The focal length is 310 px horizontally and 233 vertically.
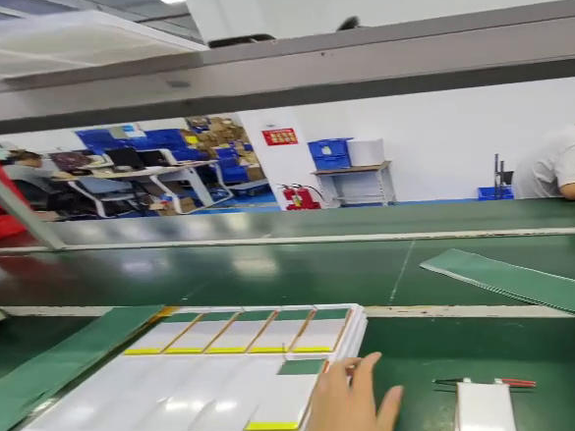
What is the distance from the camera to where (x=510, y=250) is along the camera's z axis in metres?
0.80

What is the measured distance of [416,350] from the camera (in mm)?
434

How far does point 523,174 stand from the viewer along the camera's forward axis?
49.27 inches

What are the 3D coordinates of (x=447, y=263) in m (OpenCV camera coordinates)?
(0.373, 0.146, 0.677)

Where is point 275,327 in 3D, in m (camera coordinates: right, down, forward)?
(-0.025, 0.254, 0.552)

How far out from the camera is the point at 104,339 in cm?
76.1

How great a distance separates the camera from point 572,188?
3.079 ft

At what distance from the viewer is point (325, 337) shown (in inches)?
18.91

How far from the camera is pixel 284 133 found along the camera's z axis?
3.67m

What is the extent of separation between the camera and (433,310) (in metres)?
0.52

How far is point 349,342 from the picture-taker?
46.7cm
